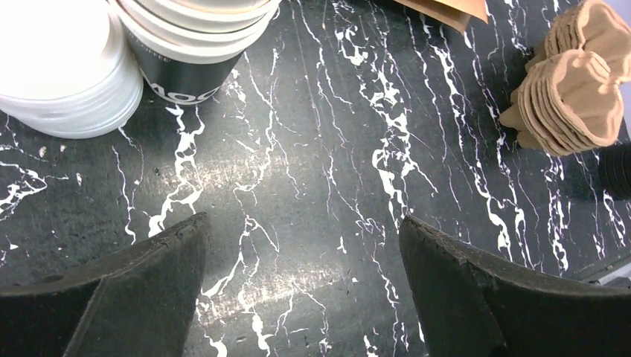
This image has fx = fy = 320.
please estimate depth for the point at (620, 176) Looks like 48.1 centimetres.
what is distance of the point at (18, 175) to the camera It's about 21.4 centimetres away.
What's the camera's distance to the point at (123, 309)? That's 7.9 centimetres.
